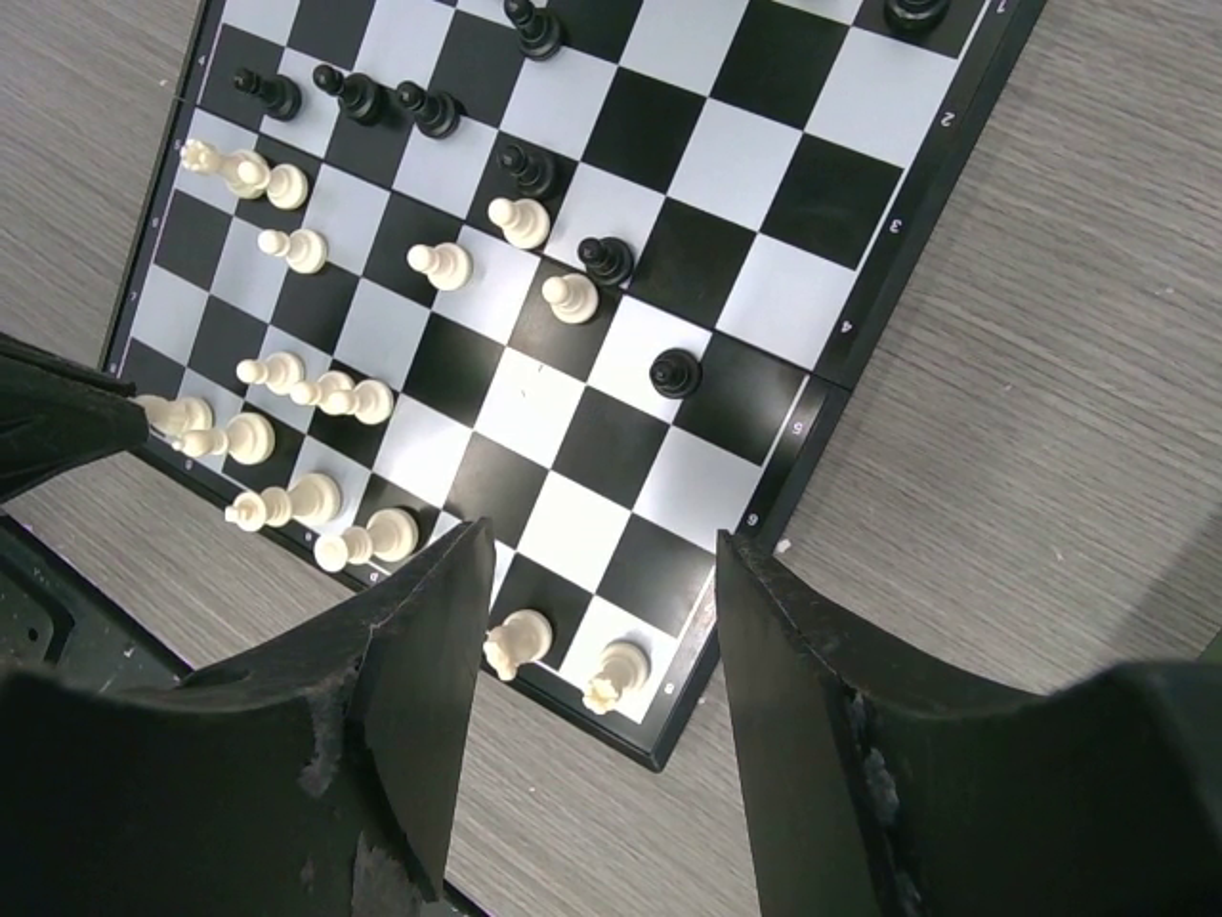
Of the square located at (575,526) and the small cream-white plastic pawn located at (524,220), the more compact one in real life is the small cream-white plastic pawn.
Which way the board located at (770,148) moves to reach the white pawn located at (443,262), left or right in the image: left.
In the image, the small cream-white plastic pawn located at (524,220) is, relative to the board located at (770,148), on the left.
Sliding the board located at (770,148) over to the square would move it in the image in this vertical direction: down.
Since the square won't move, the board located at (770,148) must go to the left in the image to meet it.
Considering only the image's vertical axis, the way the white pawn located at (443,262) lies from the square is up.
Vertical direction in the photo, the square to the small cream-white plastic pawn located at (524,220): up.
